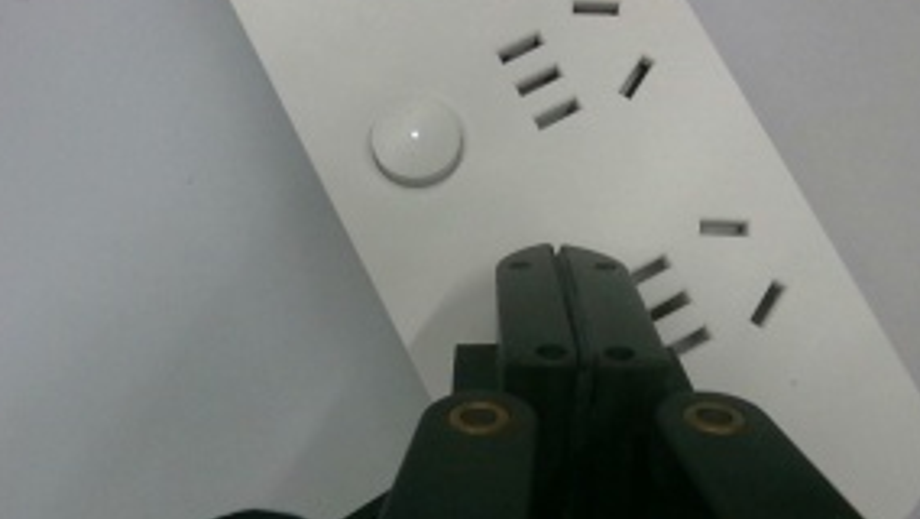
The round button at 416,134 measures 0.014 m across.
The distance from the camera to the round button at 416,134 is 0.111 m.
